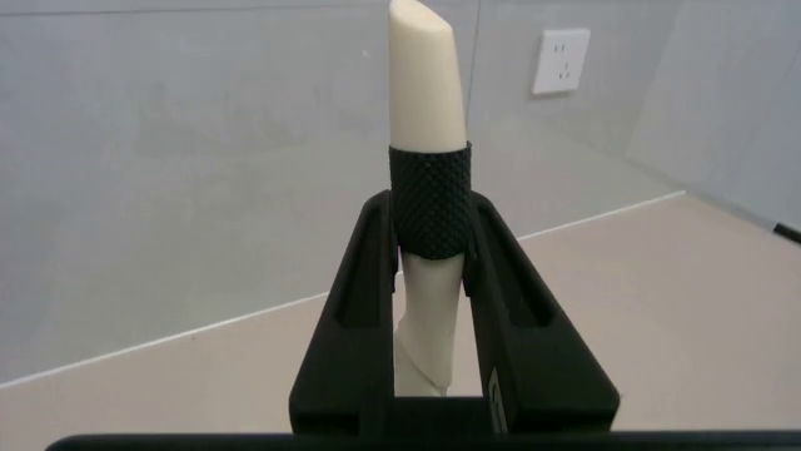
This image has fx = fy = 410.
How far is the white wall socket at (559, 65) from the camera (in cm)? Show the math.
Real span ≈ 7.8 cm
Opposite edges: (555, 91), (566, 30)
Apparent span = √((566 - 555)² + (91 - 30)²) = 62 px
Distance = focal length × real span / apparent span = 410 × 7.8 / 62 = 51.6 cm
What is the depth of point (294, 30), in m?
0.401
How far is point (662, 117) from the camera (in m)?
0.703
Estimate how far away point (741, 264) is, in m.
0.686
